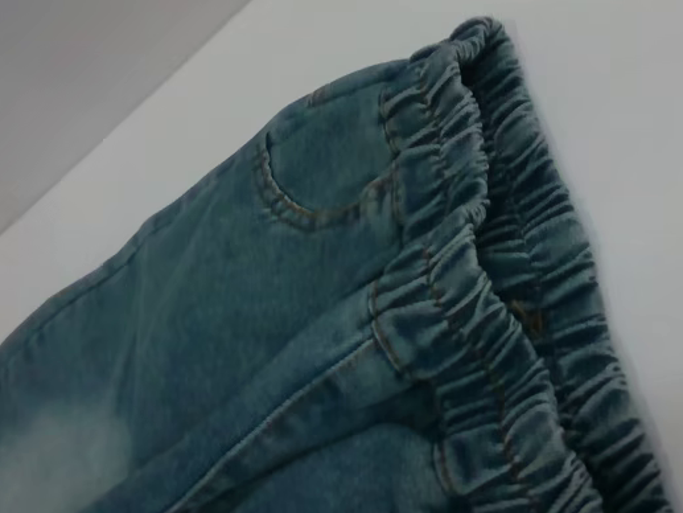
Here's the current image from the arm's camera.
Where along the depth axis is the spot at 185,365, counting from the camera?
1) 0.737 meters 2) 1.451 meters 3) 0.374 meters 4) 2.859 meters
3
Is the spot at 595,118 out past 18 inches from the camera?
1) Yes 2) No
2
